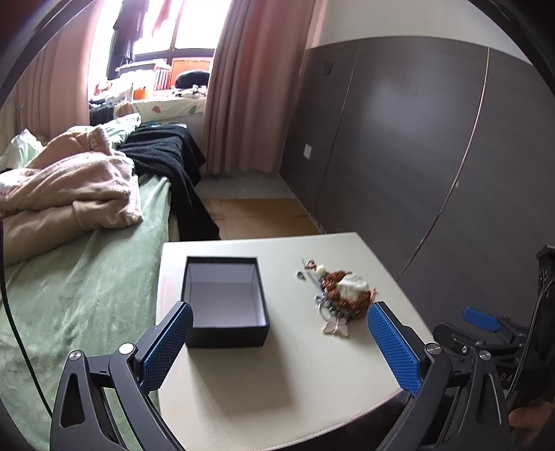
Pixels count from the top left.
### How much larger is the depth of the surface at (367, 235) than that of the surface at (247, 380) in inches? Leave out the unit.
27.4

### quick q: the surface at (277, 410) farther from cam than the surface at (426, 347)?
Yes.

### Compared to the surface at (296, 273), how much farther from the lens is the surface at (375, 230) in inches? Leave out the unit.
19.3

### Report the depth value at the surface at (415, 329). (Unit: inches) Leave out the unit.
11.8

